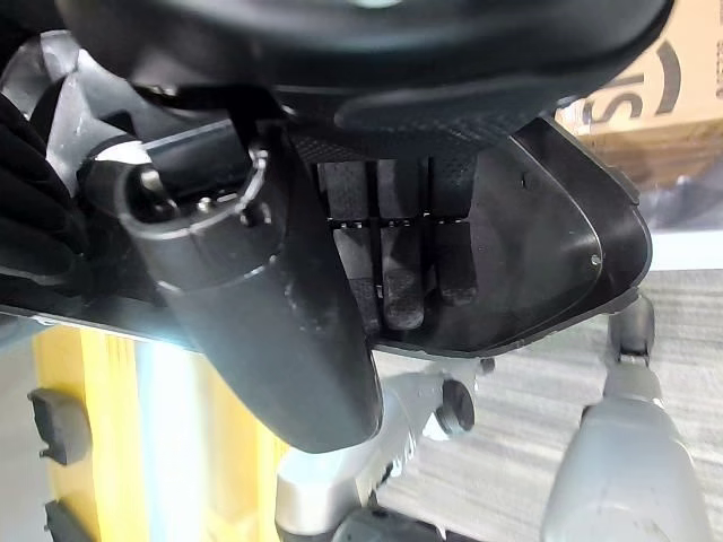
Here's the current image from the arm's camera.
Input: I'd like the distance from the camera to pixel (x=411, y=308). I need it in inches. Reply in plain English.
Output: Along the camera's viewing axis, pixel (x=411, y=308) is 4.9 in out.
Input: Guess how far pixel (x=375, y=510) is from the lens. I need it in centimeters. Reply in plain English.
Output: In this image, the depth of pixel (x=375, y=510) is roughly 30.8 cm.
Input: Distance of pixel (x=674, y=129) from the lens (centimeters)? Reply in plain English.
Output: Seen from the camera, pixel (x=674, y=129) lies at a depth of 27.5 cm.
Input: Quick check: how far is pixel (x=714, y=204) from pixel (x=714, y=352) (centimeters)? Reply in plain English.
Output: In the real scene, pixel (x=714, y=204) and pixel (x=714, y=352) are separated by 40.8 cm, point to point.
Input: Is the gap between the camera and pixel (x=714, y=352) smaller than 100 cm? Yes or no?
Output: Yes.
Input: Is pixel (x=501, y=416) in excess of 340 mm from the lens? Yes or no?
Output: Yes.
